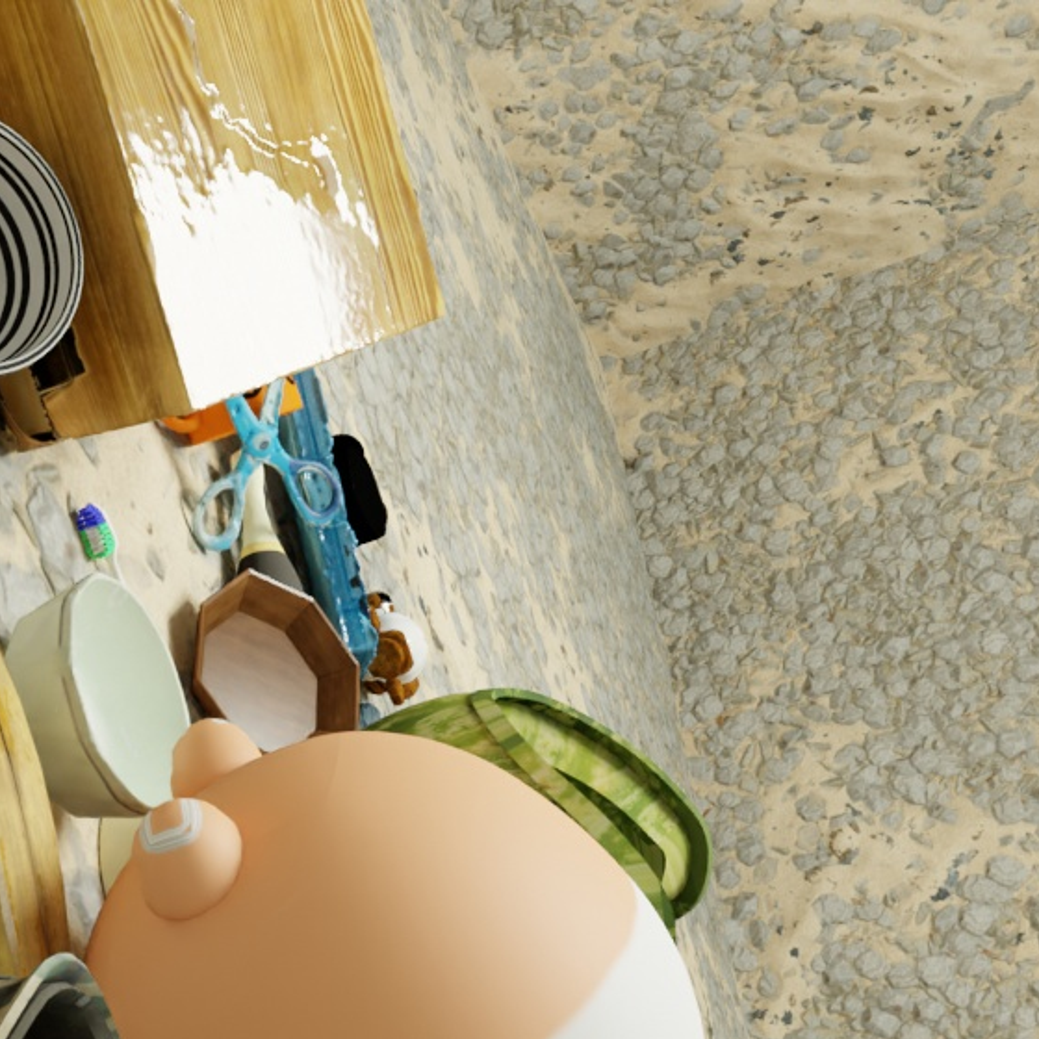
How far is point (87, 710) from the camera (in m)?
0.766
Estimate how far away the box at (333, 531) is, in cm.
122.5
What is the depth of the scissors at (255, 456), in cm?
109.1
